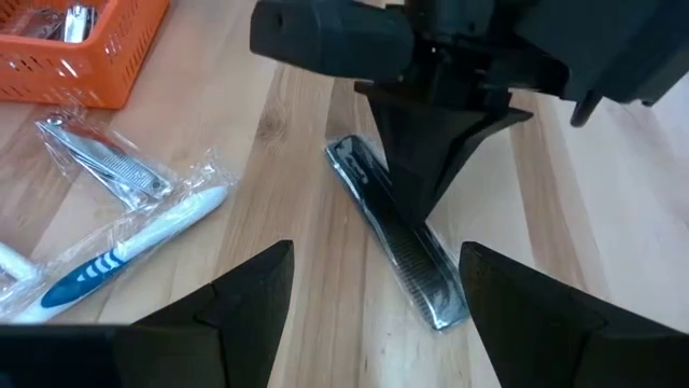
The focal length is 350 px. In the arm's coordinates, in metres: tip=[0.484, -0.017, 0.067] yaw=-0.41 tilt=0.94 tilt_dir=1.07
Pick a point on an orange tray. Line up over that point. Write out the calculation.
Orange tray: pixel (56, 71)
Where the gripper would land: (347, 314)
Offset right in the picture ≈ -0.161 m
Offset up in the picture ≈ 0.109 m
Picture right, in the arm's axes = (cos(yaw), sin(yaw)) = (cos(-0.41), sin(-0.41)) = (0.917, -0.399)
Picture up, in the arm's axes = (-sin(yaw), cos(yaw)) = (0.399, 0.917)
Move = offset right * picture right + offset up * picture up = -0.161 * (0.917, -0.399) + 0.109 * (0.399, 0.917) = (-0.104, 0.164) m
New position = tip + move = (0.484, -0.017) + (-0.104, 0.164) = (0.380, 0.147) m
Distance to move = sqrt((-0.104)^2 + 0.164^2) = 0.194 m
Lined up to begin with (within 0.02 m)? 0.194 >= 0.02, so no
